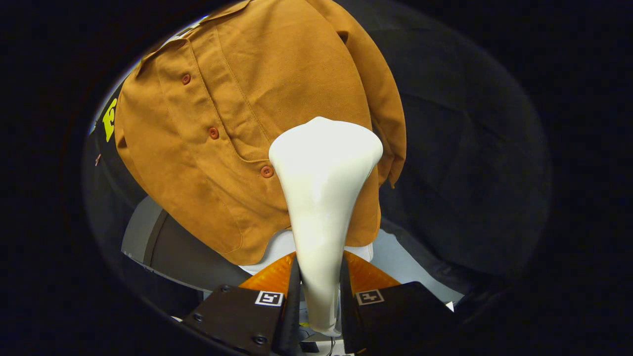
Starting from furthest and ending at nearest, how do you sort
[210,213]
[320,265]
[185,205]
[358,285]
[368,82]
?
[210,213]
[185,205]
[368,82]
[320,265]
[358,285]

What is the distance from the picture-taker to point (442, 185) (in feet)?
1.271

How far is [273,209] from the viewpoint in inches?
8.23

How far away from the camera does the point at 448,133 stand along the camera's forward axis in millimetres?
322

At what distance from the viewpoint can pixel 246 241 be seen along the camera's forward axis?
235mm

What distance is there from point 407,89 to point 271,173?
494 millimetres

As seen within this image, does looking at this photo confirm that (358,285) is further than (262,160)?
No

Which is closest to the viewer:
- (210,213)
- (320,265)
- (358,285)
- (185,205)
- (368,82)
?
(358,285)

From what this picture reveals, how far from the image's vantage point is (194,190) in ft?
0.583

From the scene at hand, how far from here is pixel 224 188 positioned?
0.595 ft

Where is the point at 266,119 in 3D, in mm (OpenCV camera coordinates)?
(-54, -75, 144)

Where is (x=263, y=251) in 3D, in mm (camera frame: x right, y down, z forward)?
(-98, 133, 246)

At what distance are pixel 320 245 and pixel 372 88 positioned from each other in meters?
0.183

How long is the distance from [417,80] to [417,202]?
46.3cm

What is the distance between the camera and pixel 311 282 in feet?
0.349

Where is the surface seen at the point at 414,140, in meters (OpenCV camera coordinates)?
(0.295, -0.160, 0.432)

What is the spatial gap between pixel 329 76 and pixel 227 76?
103 millimetres

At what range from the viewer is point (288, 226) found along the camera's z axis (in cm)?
23.9

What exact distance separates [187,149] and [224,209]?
0.116 meters

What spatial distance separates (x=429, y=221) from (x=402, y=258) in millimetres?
185

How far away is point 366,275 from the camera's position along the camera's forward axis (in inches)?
3.61

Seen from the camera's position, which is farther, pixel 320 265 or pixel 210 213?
pixel 210 213

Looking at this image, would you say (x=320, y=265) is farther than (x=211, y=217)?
No
